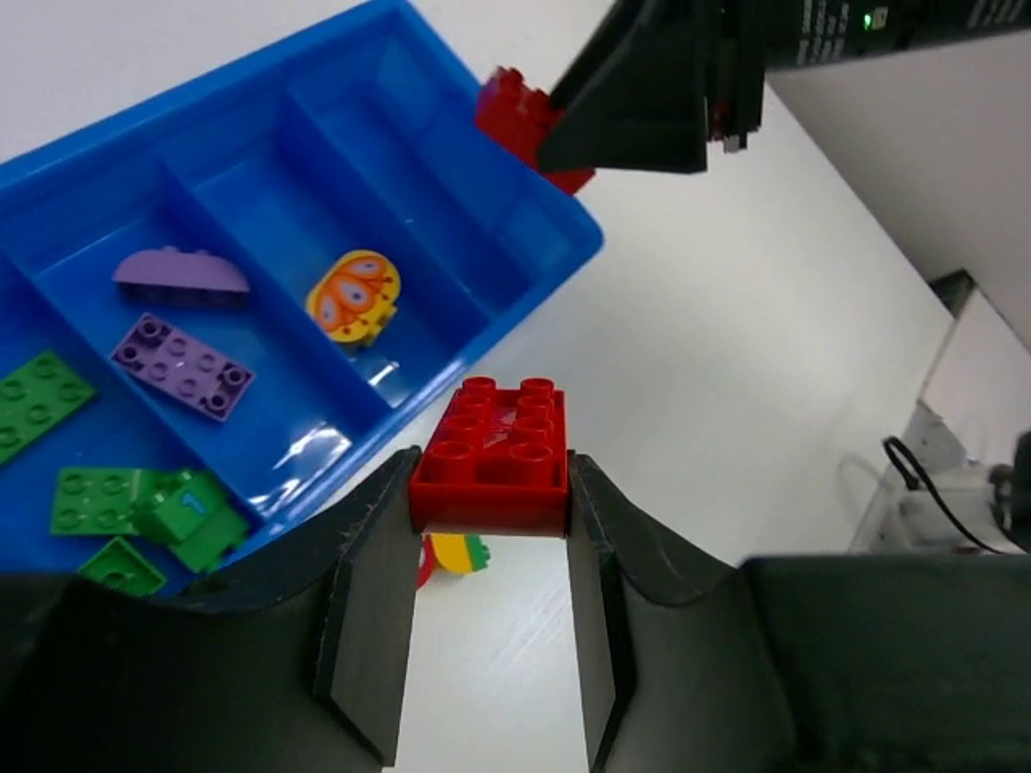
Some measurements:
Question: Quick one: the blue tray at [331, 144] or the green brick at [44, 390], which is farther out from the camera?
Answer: blue tray

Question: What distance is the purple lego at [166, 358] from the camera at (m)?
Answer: 0.325

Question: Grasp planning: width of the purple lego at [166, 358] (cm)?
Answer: 3.1

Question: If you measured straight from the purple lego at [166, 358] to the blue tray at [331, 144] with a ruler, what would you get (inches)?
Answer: 6.0

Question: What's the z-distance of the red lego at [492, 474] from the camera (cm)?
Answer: 13.1

